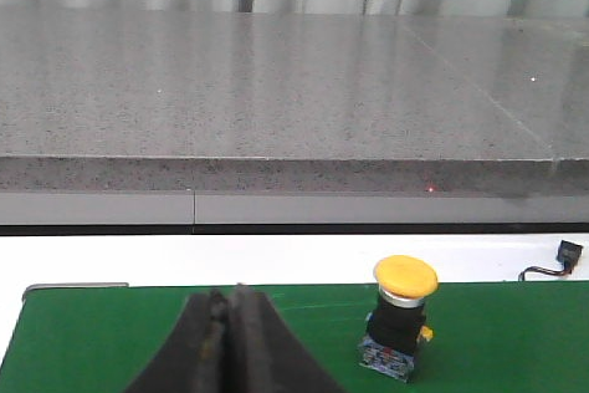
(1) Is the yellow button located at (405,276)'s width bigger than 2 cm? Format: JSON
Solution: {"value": true}
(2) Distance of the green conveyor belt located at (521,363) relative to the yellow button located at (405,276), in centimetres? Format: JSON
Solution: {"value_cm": 10.9}
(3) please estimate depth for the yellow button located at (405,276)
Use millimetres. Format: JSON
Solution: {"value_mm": 381}
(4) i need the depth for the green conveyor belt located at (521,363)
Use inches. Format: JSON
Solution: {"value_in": 16.1}
